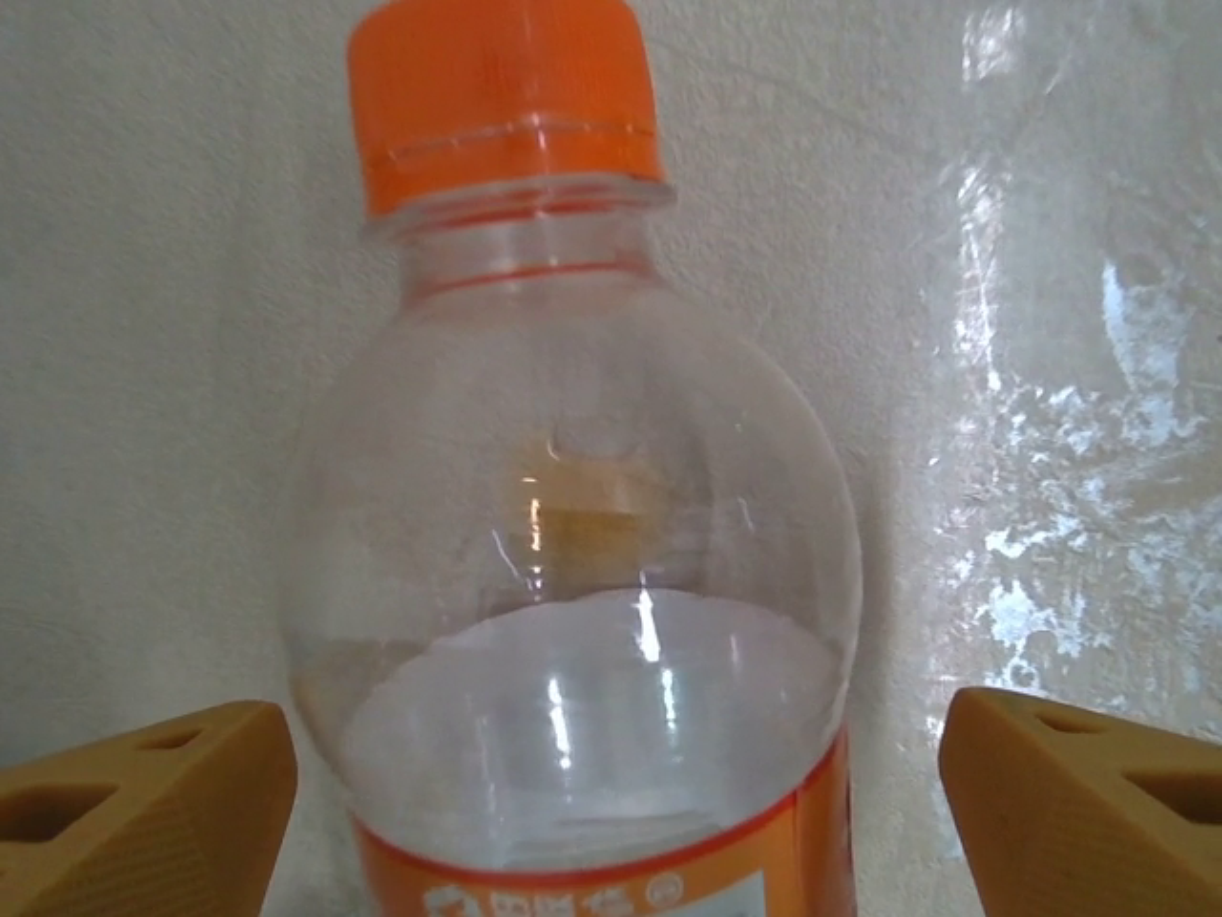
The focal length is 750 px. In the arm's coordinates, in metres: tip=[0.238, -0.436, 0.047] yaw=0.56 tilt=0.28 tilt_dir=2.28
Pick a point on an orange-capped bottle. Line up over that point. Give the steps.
Orange-capped bottle: pixel (652, 749)
Going straight down, the gripper lands at: (609, 725)
Offset right in the picture ≈ 0.005 m
Offset up in the picture ≈ 0.012 m (measured parallel to the ground, though from here the point appears below the landing spot)
Picture right, in the arm's axes = (cos(yaw), sin(yaw)) = (cos(0.56), sin(0.56)) = (0.847, 0.531)
Picture up, in the arm's axes = (-sin(yaw), cos(yaw)) = (-0.531, 0.847)
Move = offset right × picture right + offset up × picture up = 0.005 × (0.847, 0.531) + 0.012 × (-0.531, 0.847) = (-0.002, 0.013) m
Target = tip + move = (0.238, -0.436) + (-0.002, 0.013) = (0.236, -0.423) m
Distance to move = √((-0.002)² + 0.013²) = 0.013 m
Lined up before the move (within 0.02 m)? 0.013 < 0.02, so yes
